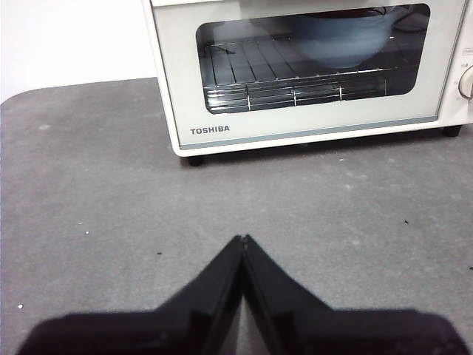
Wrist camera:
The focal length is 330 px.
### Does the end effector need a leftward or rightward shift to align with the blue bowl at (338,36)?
right

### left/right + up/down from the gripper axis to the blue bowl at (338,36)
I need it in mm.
right: 90 millimeters / up: 85 millimeters

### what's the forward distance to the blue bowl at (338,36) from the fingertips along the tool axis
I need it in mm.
roughly 240 millimeters

